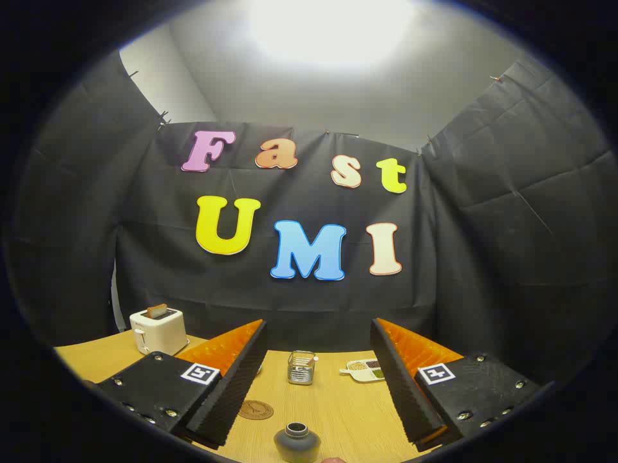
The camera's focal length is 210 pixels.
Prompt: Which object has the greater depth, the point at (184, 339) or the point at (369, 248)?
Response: point at (369, 248)

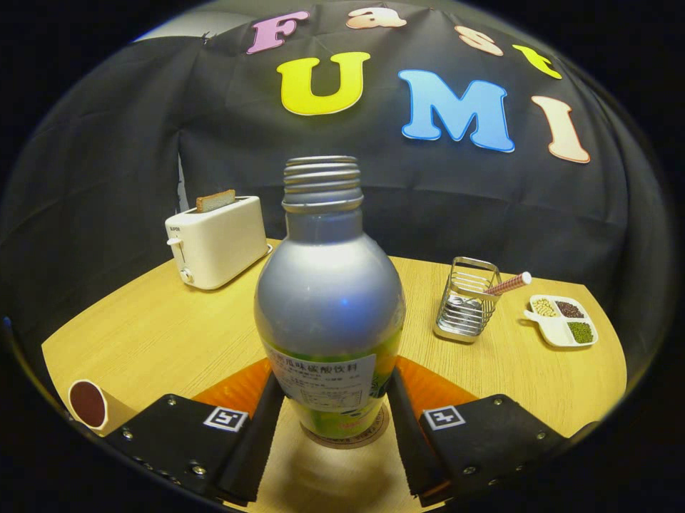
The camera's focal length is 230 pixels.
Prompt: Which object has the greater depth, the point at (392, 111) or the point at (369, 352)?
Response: point at (392, 111)

